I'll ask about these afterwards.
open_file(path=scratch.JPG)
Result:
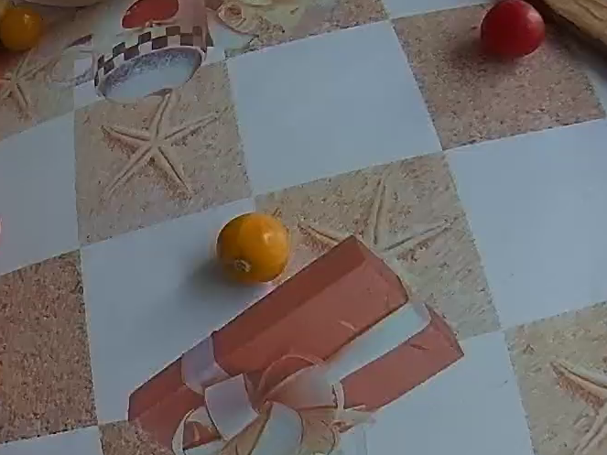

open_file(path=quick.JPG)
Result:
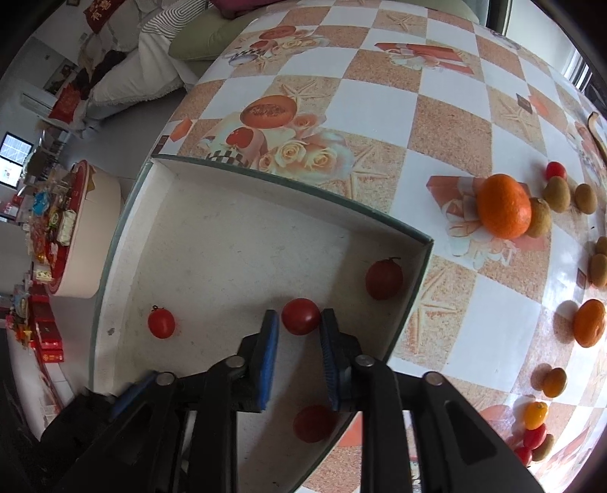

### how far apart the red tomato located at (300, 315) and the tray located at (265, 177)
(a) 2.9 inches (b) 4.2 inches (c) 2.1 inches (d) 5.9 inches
a

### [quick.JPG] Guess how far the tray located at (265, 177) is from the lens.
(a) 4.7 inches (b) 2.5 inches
a

